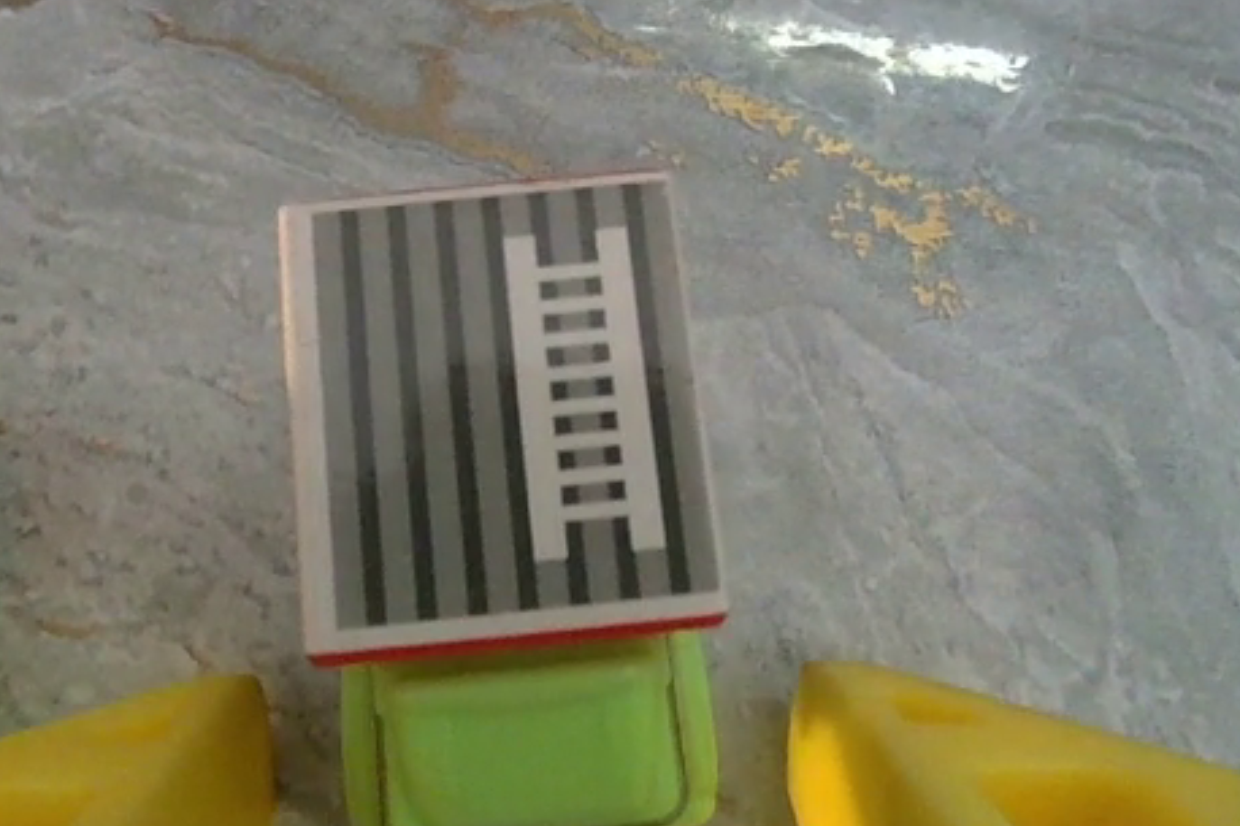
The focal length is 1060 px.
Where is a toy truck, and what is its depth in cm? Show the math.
Position in the image: (513, 556)
Opposite edges: (298, 538), (708, 498)
Size in pixels = √((708 - 298)² + (538 - 498)²) = 412 px
True size ≈ 2.5 cm
Depth = focal length × true size / size in pixels = 1060 × 2.5 / 412 = 6.4 cm
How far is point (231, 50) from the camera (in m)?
0.110
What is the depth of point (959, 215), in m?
0.106
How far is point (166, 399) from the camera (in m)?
0.102
